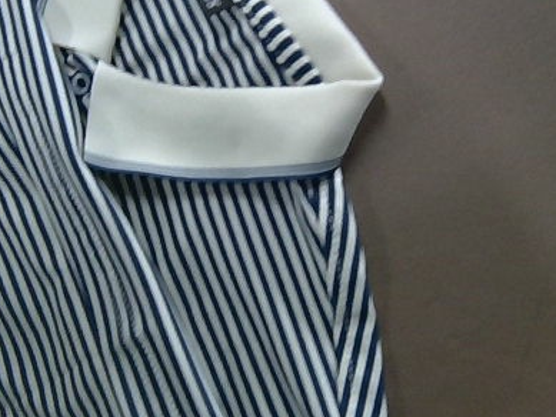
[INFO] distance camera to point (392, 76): 27.2 cm
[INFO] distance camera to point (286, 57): 27.6 cm
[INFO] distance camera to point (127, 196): 29.1 cm
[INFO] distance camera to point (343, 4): 27.9 cm
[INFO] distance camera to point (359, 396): 26.1 cm
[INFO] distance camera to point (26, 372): 29.5 cm
